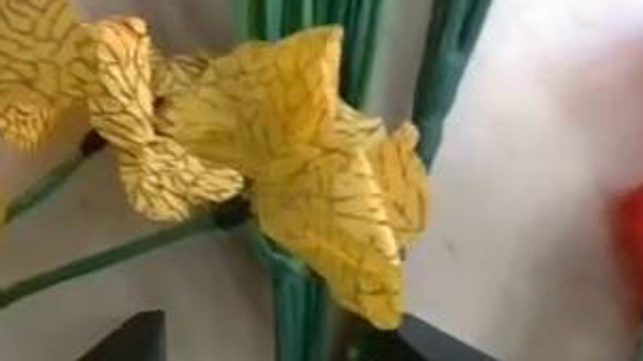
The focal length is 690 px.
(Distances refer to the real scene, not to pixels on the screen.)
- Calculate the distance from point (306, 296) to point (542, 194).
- Approximately 4.8 cm.
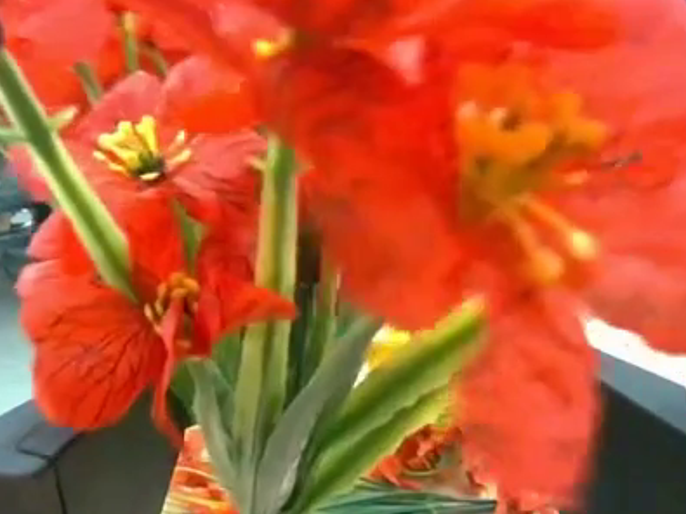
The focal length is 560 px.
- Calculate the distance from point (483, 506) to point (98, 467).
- Approximately 34.6 cm.
